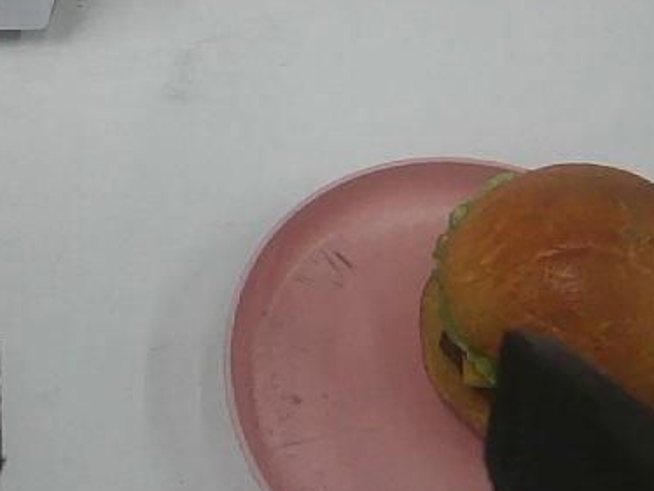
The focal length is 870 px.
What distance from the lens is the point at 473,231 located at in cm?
33.8

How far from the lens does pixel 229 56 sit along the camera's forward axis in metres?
0.512

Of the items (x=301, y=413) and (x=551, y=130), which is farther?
(x=551, y=130)

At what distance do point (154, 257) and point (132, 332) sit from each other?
0.139 feet

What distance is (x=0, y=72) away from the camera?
1.623 feet

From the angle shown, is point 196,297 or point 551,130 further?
point 551,130

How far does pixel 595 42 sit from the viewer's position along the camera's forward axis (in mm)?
535

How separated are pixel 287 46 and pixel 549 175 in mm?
233

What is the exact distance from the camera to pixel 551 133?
48.8 centimetres

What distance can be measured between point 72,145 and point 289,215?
14.2 cm

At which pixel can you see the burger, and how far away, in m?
(586, 285), 0.310 m

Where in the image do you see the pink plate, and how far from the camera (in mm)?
(333, 381), 386 mm

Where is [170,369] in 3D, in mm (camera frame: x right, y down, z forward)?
(-70, 55, 390)

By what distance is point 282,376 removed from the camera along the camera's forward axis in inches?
15.16

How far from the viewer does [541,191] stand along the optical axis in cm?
32.9

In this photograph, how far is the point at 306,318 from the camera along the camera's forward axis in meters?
0.401

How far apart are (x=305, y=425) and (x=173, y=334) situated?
7.4 cm

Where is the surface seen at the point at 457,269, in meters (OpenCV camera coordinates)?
(0.048, 0.009, 0.336)

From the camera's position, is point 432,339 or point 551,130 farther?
point 551,130
